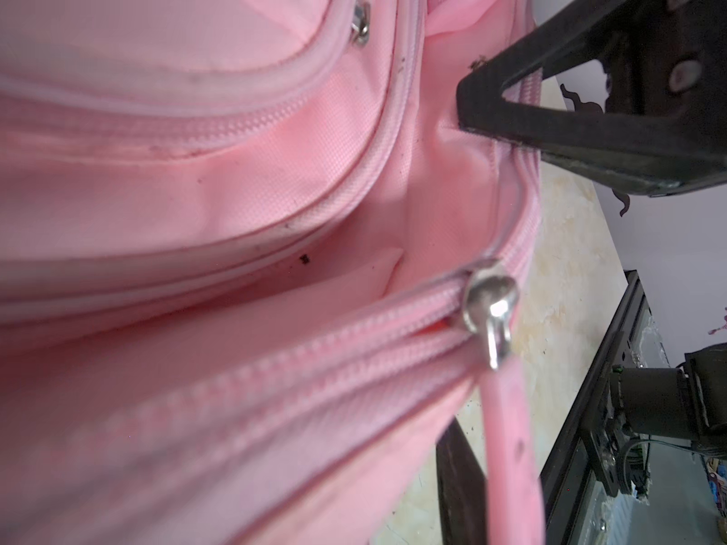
Prompt: To point the jaws dead-on at the metal zipper slider seen at [355, 29], how much should they move horizontally and vertically in the tool frame? Measure in inches. Reply in plain English.
Response: Shift it 0.6 inches to the left and 4.2 inches up.

Prompt: From the camera, how far is the metal zipper slider seen at [355, 29]? Measure in inches. Reply in plain English.
Response: About 3.7 inches from the camera.

